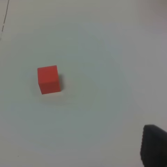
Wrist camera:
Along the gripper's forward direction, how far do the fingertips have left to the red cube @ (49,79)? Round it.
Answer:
Roughly 0.27 metres ahead of the tips.
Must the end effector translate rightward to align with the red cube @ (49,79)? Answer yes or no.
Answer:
no
